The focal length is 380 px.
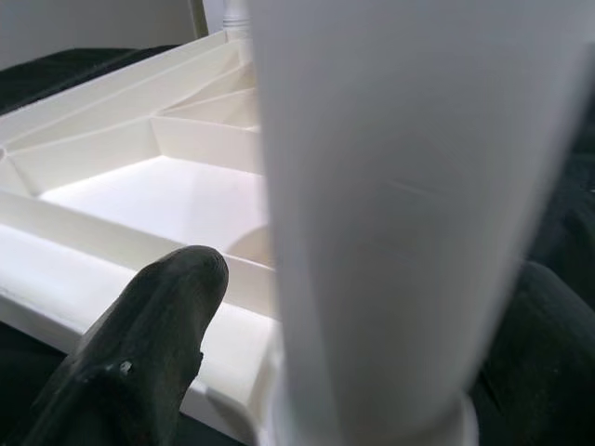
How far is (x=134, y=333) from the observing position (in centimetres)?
6.0

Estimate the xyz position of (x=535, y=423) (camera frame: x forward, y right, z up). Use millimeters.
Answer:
(66, 42, -36)

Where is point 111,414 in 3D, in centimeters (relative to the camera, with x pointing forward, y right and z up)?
(5.8, -2.9, -3.0)

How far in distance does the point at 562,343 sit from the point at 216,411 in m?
0.092

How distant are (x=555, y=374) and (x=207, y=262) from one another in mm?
70

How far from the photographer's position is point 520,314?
70 mm

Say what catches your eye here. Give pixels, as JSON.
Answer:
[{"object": "leg", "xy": [390, 214]}]

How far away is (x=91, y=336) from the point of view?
6.2 centimetres

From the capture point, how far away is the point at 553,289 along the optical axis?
0.218ft

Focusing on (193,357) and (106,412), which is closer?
(106,412)

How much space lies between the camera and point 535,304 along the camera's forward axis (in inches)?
2.67

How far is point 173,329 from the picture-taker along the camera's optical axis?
7.0 cm

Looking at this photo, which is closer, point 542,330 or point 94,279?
point 542,330

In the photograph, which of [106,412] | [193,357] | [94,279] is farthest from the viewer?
[94,279]

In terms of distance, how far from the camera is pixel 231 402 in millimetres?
109

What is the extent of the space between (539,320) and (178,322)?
2.65 inches

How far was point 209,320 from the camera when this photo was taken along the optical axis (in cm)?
9.8

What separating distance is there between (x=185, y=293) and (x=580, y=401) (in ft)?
0.238
